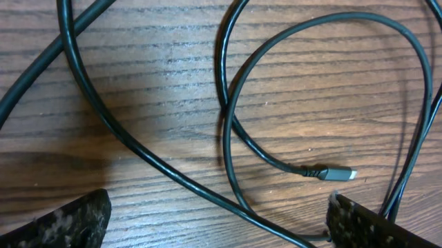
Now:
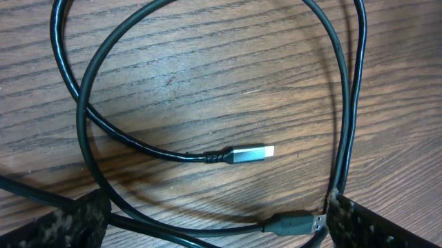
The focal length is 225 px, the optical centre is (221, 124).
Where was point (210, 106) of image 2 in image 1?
[315, 126]
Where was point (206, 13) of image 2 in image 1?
[332, 42]
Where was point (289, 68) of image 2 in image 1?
[379, 104]
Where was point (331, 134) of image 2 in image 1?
[393, 167]
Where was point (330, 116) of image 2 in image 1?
[396, 152]
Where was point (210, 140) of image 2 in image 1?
[307, 155]
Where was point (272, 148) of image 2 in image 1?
[355, 172]
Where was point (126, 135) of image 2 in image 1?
[250, 139]
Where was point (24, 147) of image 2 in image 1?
[171, 136]
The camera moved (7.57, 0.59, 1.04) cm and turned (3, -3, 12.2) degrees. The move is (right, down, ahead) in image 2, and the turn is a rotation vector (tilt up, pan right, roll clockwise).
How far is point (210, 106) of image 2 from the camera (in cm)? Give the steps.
Same point in image 1: (315, 126)
Lens distortion: small
Without the rotation = (315, 126) rotated by (-3, 3, -12.2) degrees = (329, 116)
Shift in x = 329 - 210 = 119 px
Pixels from centre = 329 - 221 = 108 px
Depth = (focal length * move right - pixels from centre * move ahead) / shift = (225 * 7.57 - 108 * 1.04) / 119 = (1703.25 - 112.32) / 119 = 1590.93 / 119 = 13.4 cm
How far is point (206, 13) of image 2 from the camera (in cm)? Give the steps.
Same point in image 1: (332, 42)
Lens distortion: small
Without the rotation = (332, 42) rotated by (-3, 3, -12.2) degrees = (326, 30)
Shift in x = 326 - 206 = 120 px
Pixels from centre = 326 - 221 = 105 px
Depth = (focal length * move right - pixels from centre * move ahead) / shift = (225 * 7.57 - 105 * 1.04) / 120 = (1703.25 - 109.2) / 120 = 1594.05 / 120 = 13.3 cm
